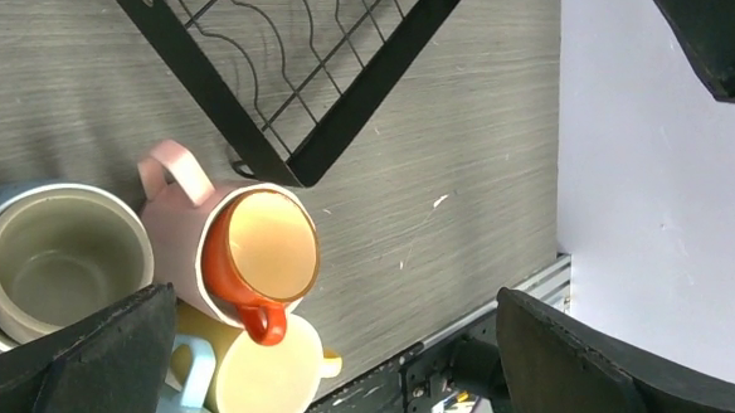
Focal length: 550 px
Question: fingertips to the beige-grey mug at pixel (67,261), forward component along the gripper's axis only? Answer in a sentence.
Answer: The forward offset of the beige-grey mug at pixel (67,261) from the gripper's fingertips along the gripper's axis is 2.9 inches.

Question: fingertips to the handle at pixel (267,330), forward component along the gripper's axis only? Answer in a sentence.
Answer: The forward offset of the handle at pixel (267,330) from the gripper's fingertips along the gripper's axis is 2.4 inches.

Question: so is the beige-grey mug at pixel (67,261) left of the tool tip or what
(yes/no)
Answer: yes

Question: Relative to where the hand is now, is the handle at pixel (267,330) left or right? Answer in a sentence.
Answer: From the hand's current position, the handle at pixel (267,330) is to the left.

